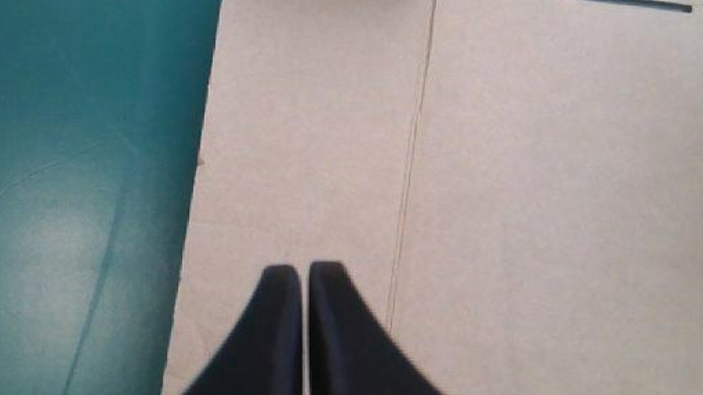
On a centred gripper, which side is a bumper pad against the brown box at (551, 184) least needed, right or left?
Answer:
left
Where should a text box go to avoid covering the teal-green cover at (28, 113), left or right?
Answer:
right
